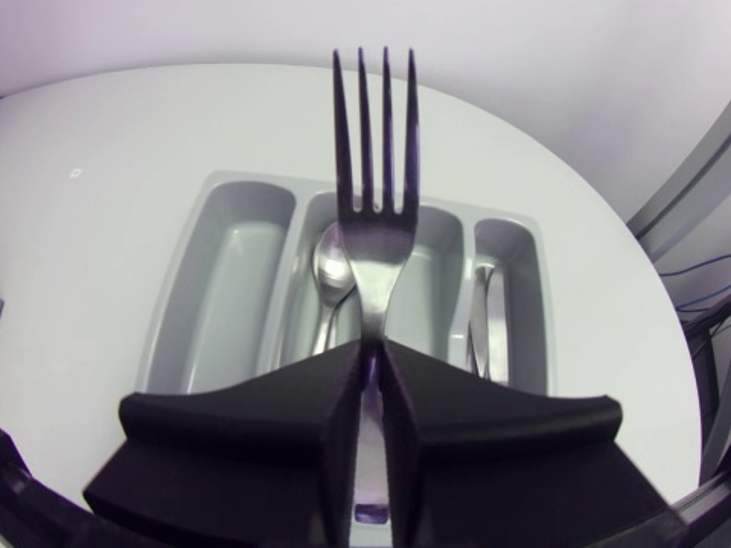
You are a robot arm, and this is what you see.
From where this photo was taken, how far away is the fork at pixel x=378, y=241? It's roughly 109 mm from the lens.
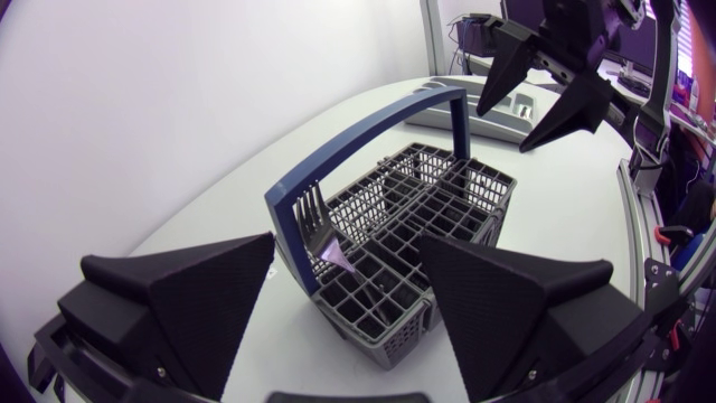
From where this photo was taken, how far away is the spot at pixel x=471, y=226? It's roughly 211 mm from the lens.
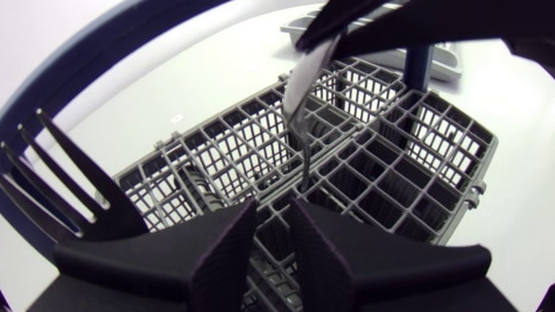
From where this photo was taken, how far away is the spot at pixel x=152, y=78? It's roughly 547 mm from the lens.
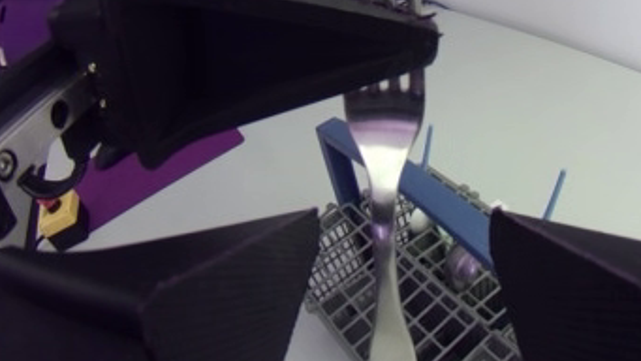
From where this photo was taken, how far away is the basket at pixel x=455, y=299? It's roughly 252 mm from the lens.
